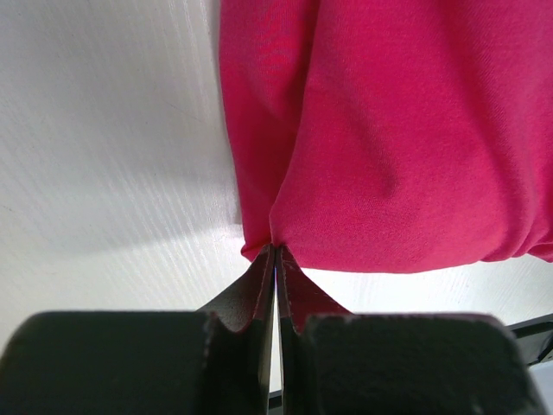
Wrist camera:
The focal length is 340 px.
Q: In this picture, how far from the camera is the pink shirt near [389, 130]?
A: 0.108 m.
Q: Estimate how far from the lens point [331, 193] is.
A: 0.119 m.
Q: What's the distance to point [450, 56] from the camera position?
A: 0.100 m.
